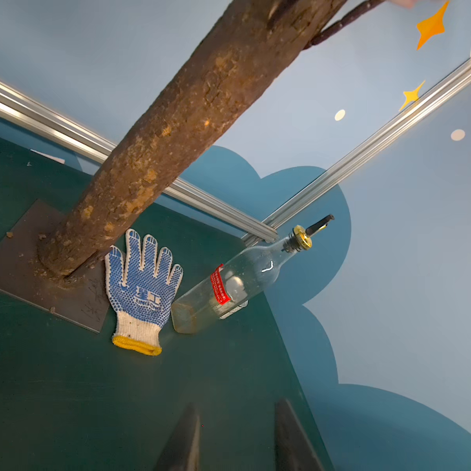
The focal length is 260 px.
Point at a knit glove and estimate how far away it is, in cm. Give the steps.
Position in the image: (140, 283)
Opposite edges: (105, 282), (172, 301)
Span in the image = √((172 - 105)² + (301 - 282)²) = 70 px
Real span ≈ 11.2 cm
Depth = focal length × real span / span in the image = 260 × 11.2 / 70 = 41.6 cm
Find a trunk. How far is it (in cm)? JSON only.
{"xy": [260, 33], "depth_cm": 17.1}
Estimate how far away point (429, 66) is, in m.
0.562
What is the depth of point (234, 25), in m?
0.174
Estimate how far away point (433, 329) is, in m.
0.561
